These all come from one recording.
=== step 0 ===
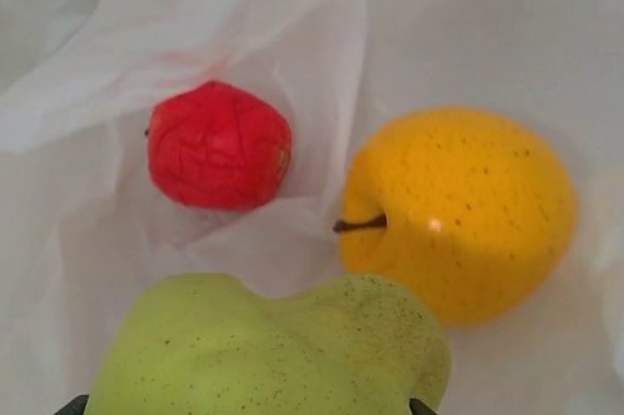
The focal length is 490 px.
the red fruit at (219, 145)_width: 2.5 in.
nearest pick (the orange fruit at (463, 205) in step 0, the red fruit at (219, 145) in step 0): The orange fruit.
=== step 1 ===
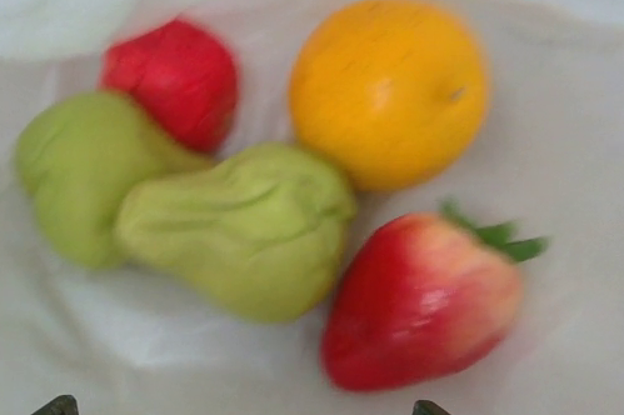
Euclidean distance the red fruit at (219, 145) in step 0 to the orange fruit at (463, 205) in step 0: 3.9 in.
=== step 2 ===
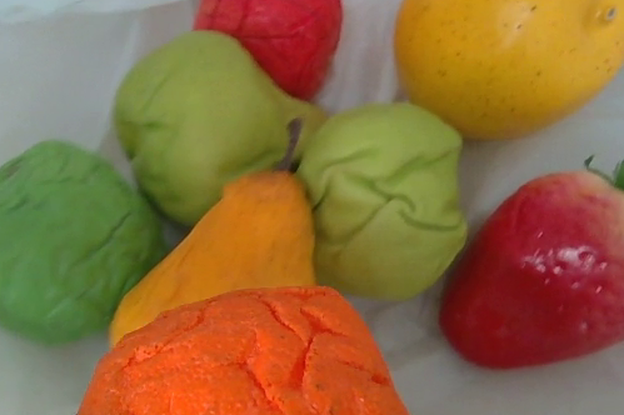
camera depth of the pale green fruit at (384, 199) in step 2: 6.0 in.
